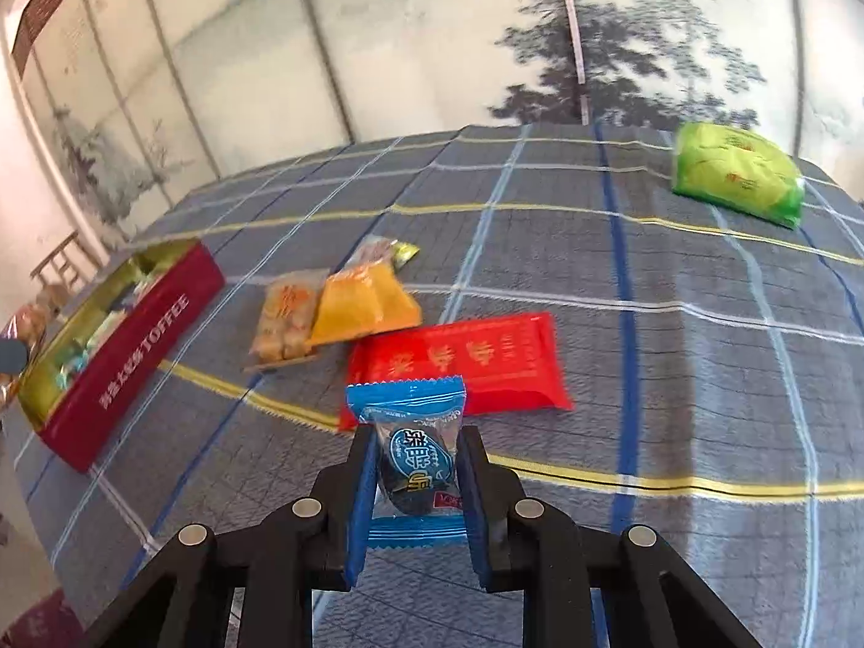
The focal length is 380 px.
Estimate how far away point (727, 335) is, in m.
0.160
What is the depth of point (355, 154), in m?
0.555
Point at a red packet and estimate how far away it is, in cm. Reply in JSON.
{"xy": [507, 365], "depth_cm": 17.1}
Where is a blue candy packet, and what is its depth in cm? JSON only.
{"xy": [415, 418], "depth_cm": 11.6}
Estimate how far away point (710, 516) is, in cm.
10.5
